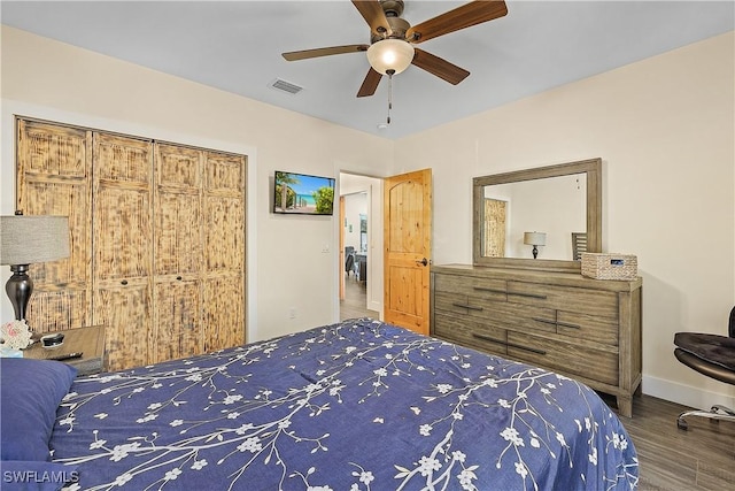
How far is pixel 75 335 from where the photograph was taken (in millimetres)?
2039

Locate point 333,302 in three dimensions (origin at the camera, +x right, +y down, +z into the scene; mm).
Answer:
(-435, 737, 4176)

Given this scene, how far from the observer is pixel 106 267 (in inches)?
105

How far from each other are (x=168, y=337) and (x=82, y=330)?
2.91 feet

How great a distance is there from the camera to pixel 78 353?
5.67 feet

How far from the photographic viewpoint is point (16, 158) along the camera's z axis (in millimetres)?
2299

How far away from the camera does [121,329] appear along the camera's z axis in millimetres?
2738

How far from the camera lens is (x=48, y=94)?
2.41 meters

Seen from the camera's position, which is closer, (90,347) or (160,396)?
(160,396)

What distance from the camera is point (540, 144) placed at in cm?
332

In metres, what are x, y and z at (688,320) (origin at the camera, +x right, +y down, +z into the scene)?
(2.49, 0.58, 2.52)

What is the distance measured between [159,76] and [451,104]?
2.85 meters

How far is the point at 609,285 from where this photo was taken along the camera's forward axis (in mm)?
2424

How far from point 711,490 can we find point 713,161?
7.13ft

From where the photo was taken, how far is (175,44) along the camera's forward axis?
8.13 feet

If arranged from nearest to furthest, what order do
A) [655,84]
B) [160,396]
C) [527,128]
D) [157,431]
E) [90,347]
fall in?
1. [157,431]
2. [160,396]
3. [90,347]
4. [655,84]
5. [527,128]

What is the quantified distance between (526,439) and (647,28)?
2.88 m

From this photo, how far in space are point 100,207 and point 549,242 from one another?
4.04m

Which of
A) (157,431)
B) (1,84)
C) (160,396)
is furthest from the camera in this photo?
(1,84)

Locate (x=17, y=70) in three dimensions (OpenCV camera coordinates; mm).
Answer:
(-2471, -1234, 2301)

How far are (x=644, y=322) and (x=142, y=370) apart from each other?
3.58 metres

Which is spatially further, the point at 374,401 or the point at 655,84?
the point at 655,84

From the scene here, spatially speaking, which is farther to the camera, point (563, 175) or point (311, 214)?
point (311, 214)
